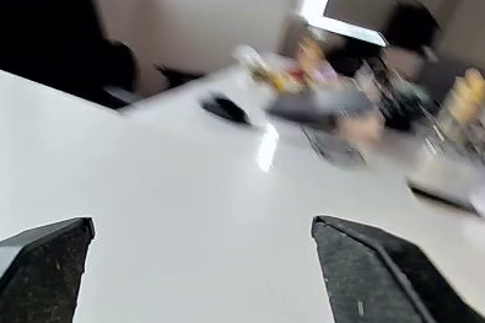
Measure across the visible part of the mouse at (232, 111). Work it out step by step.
True size ≈ 9.5 cm
Opposite edges: (206, 98), (249, 120)
Size in the image = √((249 - 206)² + (120 - 98)²) = 48 px
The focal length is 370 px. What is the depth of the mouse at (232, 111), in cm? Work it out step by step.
Distance from the camera = focal length × true size / size in the image = 370 × 9.5 / 48 = 73.2 cm
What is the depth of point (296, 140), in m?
0.712
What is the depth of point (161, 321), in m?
0.246
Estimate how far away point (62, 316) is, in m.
0.083
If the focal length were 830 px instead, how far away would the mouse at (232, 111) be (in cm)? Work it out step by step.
Distance from the camera = focal length × true size / size in the image = 830 × 9.5 / 48 = 164.3 cm
